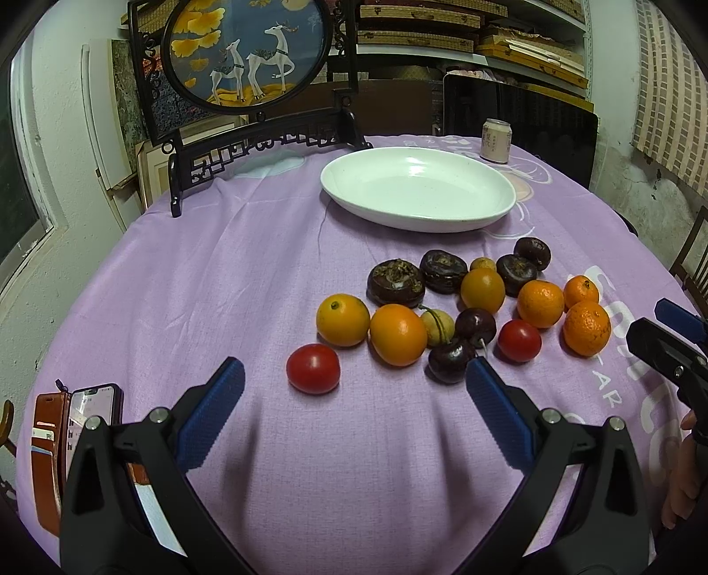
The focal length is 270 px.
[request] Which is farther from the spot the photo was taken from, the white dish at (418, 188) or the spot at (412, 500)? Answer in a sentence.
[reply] Seen from the camera, of the white dish at (418, 188) and the spot at (412, 500) the further one is the white dish at (418, 188).
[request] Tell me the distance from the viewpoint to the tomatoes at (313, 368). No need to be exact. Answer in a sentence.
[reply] The camera is separated from the tomatoes at (313, 368) by 14 centimeters.
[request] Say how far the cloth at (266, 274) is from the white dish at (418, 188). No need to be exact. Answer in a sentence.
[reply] Taking depth into account, the cloth at (266, 274) and the white dish at (418, 188) are 24 centimeters apart.
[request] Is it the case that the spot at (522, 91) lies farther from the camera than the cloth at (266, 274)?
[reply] yes
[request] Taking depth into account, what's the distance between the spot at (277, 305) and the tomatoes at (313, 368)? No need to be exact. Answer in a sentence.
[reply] In the real scene, the spot at (277, 305) and the tomatoes at (313, 368) are separated by 8 centimeters, point to point.
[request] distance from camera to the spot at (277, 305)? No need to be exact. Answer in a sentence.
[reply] From the lens, the spot at (277, 305) is about 21 centimeters away.
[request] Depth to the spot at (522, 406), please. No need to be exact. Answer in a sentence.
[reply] Looking through the camera, the spot at (522, 406) is about 7 centimeters away.
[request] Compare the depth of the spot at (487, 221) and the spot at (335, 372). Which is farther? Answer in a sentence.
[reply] Of the two, the spot at (487, 221) and the spot at (335, 372), the farther is the spot at (487, 221).
